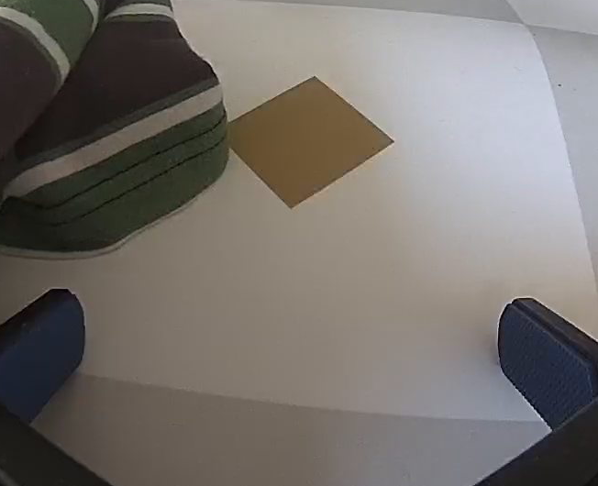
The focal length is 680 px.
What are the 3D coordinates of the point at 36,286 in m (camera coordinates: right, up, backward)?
(-0.068, -0.013, -0.168)

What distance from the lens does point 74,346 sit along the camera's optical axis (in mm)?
129

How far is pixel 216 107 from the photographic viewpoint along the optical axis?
189mm

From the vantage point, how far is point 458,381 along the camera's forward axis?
0.500 ft

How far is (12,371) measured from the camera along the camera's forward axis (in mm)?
101

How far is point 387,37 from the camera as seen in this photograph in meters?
0.256

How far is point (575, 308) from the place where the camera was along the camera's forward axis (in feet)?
0.544

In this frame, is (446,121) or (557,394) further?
(446,121)

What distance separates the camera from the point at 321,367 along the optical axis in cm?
15.5

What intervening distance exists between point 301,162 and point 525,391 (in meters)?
0.101

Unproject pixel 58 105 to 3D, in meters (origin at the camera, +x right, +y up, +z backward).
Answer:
(-0.060, 0.033, -0.160)

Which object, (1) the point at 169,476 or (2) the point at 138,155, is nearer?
(1) the point at 169,476

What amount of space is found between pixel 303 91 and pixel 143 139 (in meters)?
0.073

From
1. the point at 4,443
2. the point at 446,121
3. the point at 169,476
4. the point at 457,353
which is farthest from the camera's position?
the point at 446,121

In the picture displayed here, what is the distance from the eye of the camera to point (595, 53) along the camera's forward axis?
25.1 centimetres

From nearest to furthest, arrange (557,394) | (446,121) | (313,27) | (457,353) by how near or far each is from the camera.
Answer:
(557,394), (457,353), (446,121), (313,27)

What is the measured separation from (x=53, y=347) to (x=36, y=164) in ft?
0.185

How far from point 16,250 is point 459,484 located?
0.127 meters

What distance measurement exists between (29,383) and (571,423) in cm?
8.4

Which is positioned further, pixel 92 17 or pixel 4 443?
pixel 92 17

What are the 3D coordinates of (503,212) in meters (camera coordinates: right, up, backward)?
(0.058, 0.008, -0.189)

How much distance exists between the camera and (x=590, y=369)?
0.330 feet

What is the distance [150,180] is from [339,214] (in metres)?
0.052
